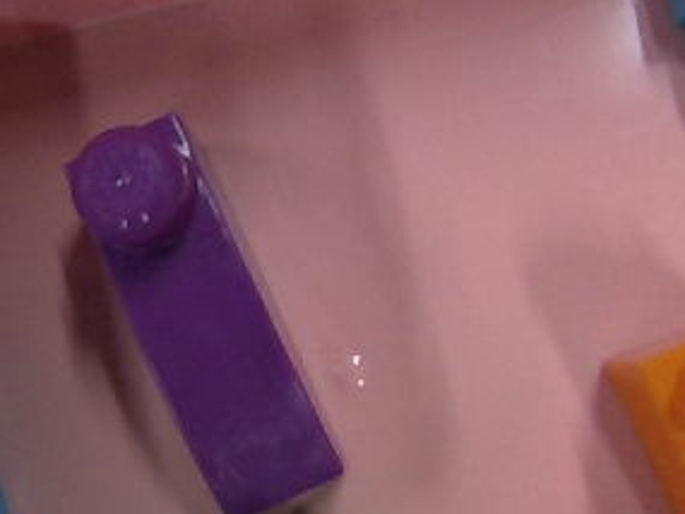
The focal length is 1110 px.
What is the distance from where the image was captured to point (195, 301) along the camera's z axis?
0.858ft

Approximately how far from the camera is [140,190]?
243mm

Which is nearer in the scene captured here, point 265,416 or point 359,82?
point 265,416

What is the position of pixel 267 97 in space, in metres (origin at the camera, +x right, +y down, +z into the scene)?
(-0.020, -0.044, 0.304)

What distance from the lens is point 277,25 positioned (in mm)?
306

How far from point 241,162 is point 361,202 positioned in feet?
0.113

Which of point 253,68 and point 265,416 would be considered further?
point 253,68

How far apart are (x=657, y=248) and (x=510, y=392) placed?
2.05 inches

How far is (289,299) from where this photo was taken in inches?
11.73

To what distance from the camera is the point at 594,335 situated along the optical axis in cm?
29.4

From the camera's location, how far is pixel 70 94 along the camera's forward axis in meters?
0.306

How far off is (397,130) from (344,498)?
98mm

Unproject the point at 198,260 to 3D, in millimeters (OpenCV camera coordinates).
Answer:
(-34, 1, 261)

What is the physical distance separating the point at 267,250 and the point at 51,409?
0.241 feet

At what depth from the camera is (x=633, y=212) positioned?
297 millimetres

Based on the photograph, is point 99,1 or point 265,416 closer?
point 265,416

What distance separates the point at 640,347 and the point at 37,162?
167 mm

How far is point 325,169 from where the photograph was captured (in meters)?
0.301

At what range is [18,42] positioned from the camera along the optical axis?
30.8cm

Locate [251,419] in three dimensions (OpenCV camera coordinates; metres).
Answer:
(-0.022, 0.039, 0.266)

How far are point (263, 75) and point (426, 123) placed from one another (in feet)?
0.152
